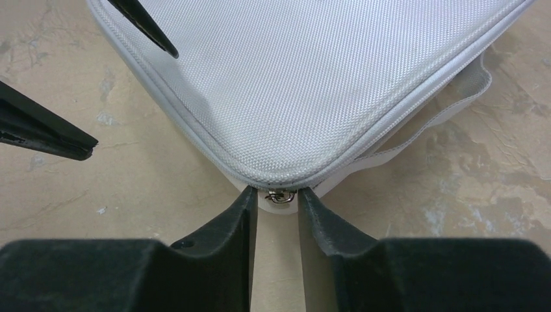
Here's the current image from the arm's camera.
### What's the camera depth reading for the surface at (256, 108)?
The surface at (256, 108) sits about 15.4 centimeters away.

### How far from the camera would you say the surface at (208, 184) is?
Its depth is about 23.3 centimeters.

### camera to the surface at (320, 214) distance pls
10.0 centimeters or so.

### What is the distance between the surface at (256, 108) and the surface at (257, 145), measured point to point?
2.2 centimeters

